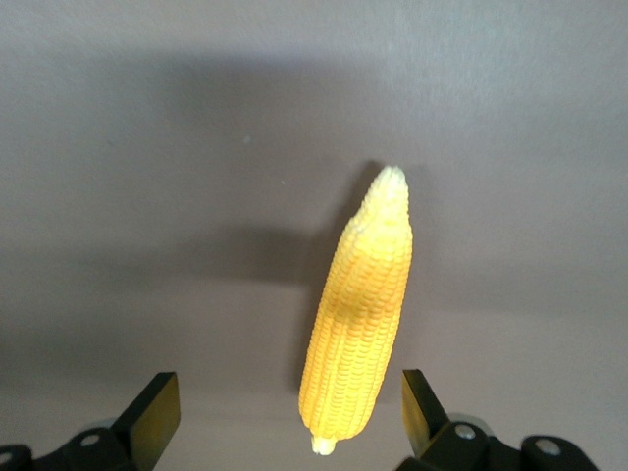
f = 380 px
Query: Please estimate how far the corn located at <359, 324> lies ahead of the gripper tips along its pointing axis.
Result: The corn located at <359, 324> lies ahead of the gripper tips, along the gripper axis, by 3.9 cm.
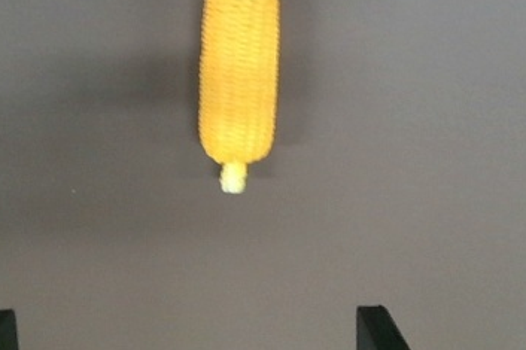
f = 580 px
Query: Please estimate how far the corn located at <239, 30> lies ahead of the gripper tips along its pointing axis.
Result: The corn located at <239, 30> lies ahead of the gripper tips, along the gripper axis, by 19.3 cm.
